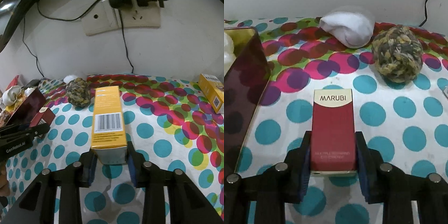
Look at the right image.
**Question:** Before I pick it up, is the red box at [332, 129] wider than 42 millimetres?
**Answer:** Nope.

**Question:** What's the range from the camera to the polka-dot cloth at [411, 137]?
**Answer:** About 129 millimetres.

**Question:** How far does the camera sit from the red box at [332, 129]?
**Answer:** About 105 millimetres.

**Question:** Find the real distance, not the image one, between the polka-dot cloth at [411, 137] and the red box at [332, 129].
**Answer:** About 75 millimetres.

